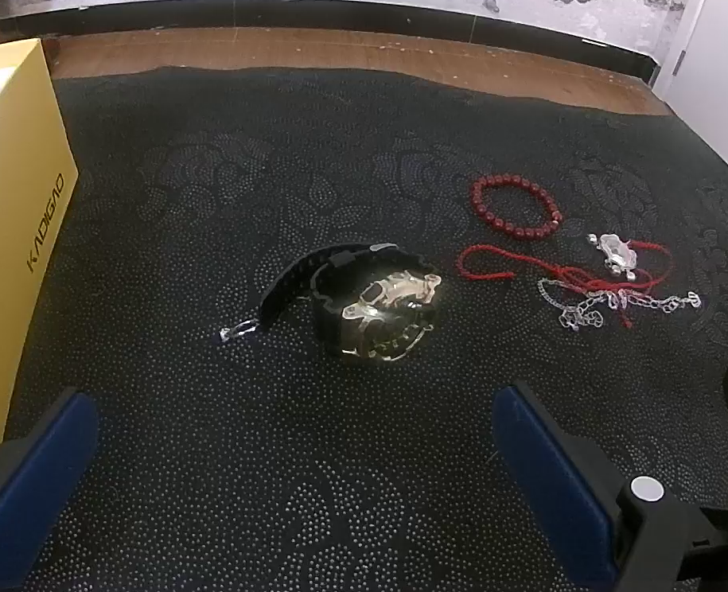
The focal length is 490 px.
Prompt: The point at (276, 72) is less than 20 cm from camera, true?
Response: no

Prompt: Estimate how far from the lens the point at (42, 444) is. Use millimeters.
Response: 80 mm

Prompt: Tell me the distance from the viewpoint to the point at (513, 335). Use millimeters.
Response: 269 mm

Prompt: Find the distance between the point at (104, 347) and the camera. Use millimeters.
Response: 224 mm

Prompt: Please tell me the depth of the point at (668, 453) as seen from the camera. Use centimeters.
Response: 23.5 cm

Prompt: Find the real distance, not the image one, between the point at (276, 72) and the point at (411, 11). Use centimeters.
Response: 123.9 cm

